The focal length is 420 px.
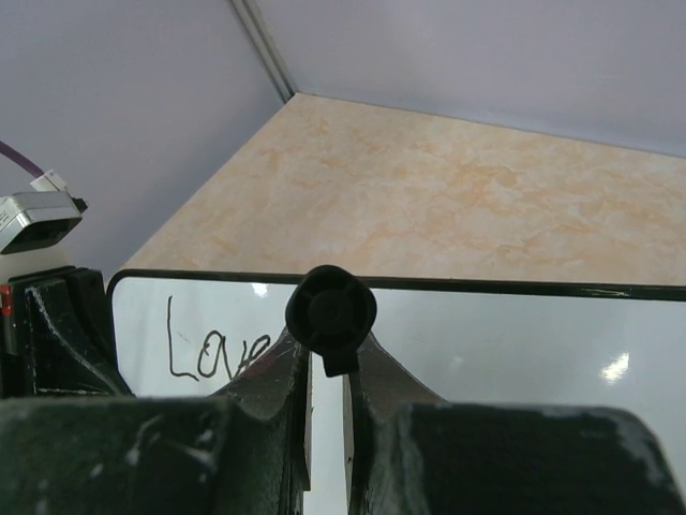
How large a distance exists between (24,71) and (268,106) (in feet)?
1.300

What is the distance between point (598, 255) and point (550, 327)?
28.0cm

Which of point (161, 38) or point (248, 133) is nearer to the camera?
point (161, 38)

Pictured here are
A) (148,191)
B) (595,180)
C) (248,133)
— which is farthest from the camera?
(248,133)

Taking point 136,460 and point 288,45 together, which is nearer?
point 136,460

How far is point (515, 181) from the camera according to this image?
0.488 metres

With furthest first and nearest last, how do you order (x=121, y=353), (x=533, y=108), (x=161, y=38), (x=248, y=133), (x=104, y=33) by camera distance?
1. (x=248, y=133)
2. (x=161, y=38)
3. (x=104, y=33)
4. (x=533, y=108)
5. (x=121, y=353)

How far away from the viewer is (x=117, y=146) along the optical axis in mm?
659

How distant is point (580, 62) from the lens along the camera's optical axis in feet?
1.438

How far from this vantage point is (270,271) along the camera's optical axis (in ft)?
1.791

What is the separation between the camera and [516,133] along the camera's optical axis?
0.532 meters

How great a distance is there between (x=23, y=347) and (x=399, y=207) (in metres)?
0.401

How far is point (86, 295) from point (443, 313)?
0.846 feet

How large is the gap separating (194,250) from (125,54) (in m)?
0.312

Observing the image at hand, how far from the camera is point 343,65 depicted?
68.2cm

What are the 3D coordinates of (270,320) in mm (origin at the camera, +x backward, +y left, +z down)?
(-238, 41, 33)

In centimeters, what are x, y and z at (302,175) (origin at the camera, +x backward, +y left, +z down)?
(-64.2, 6.1, -13.1)

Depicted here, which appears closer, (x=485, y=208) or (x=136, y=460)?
(x=136, y=460)

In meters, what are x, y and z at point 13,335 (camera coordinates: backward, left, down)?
(-0.272, 0.216, 0.049)

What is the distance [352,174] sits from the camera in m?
0.600

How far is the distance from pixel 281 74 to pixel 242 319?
0.681 meters

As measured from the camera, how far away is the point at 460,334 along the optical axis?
190 mm

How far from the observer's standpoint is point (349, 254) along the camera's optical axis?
0.514 metres
